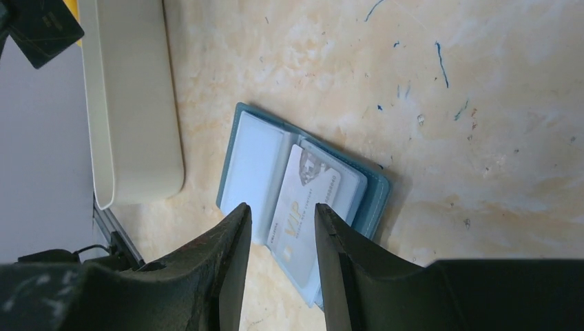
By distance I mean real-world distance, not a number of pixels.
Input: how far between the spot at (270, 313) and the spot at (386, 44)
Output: Approx. 0.226m.
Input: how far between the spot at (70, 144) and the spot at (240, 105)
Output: Approx. 0.638m.
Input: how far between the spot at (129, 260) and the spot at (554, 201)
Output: Approx. 0.590m.
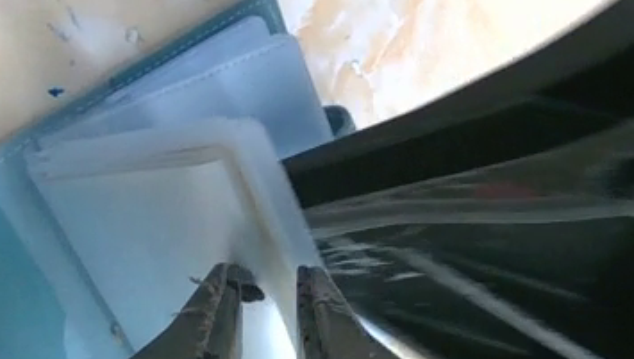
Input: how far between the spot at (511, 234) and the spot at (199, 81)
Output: Approx. 0.091m.
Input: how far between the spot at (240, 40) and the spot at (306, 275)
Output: Approx. 0.099m.
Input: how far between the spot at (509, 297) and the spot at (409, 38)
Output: Approx. 0.139m.
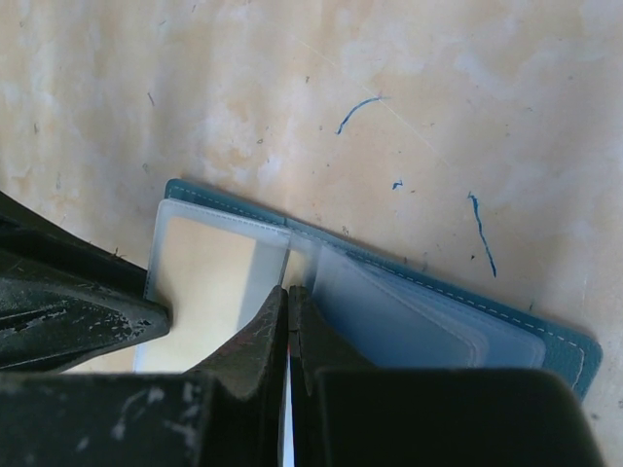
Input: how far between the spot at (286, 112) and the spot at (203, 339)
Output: Approx. 0.093m.
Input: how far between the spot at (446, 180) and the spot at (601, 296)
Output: Approx. 0.050m.
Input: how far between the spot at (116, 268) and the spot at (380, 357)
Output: Approx. 0.103m.
